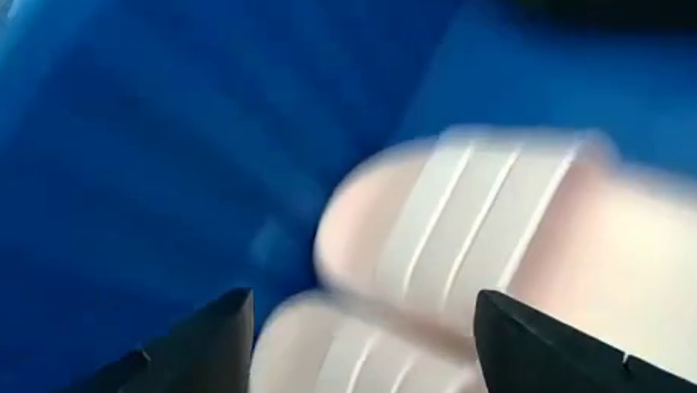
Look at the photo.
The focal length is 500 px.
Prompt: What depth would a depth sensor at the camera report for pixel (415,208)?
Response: 25.1 cm

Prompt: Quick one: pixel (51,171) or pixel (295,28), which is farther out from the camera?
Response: Pixel (295,28)

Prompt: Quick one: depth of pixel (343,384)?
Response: 22.3 cm

